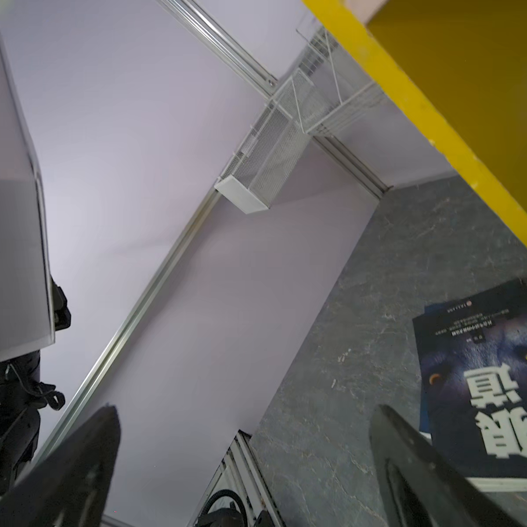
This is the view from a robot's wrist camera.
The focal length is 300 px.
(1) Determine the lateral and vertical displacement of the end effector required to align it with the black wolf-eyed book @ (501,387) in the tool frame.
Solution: 29.8 cm to the right; 19.2 cm down
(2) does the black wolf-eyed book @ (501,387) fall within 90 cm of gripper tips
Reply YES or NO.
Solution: YES
